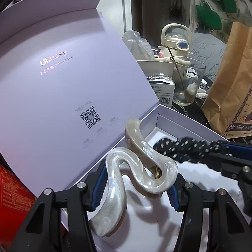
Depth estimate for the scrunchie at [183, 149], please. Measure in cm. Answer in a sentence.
The camera is separated from the scrunchie at [183, 149] by 11.1cm.

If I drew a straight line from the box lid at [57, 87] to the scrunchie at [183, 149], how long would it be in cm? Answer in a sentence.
The vector from the box lid at [57, 87] to the scrunchie at [183, 149] has a length of 14.9cm.

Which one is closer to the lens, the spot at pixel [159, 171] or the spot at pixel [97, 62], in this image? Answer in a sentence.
Of the spot at pixel [159, 171] and the spot at pixel [97, 62], the camera is closer to the spot at pixel [159, 171].

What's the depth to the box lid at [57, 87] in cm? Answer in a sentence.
From the lens, the box lid at [57, 87] is about 10.9cm away.

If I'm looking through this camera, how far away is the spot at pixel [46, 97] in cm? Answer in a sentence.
From the viewpoint of this photo, the spot at pixel [46, 97] is 10.3cm away.

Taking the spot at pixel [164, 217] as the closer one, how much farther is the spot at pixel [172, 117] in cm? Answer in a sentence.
Seen from the camera, the spot at pixel [172, 117] lies further off than the spot at pixel [164, 217] by about 6.6cm.

